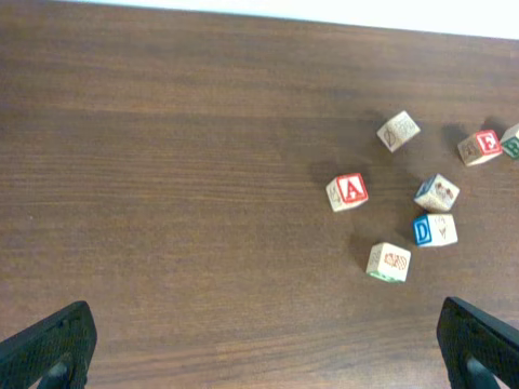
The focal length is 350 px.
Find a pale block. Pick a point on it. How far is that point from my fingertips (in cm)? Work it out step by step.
Where the fingertips would meet: pixel (265, 319), depth: about 9.5 cm
Pale block: pixel (399, 130), depth: about 40.5 cm
Forward = object depth - fingertip depth = 40.5 - 9.5 = 31.0 cm
Right of the fingertips: about 15.2 cm
Down from the fingertips: about -10.9 cm
Distance = sqrt(forward^2 + right^2 + down^2) = sqrt(31.0^2 + 15.2^2 + (-10.9)^2) = 36.2 cm
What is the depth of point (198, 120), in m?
0.400
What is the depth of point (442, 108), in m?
0.465
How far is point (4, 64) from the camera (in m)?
0.382
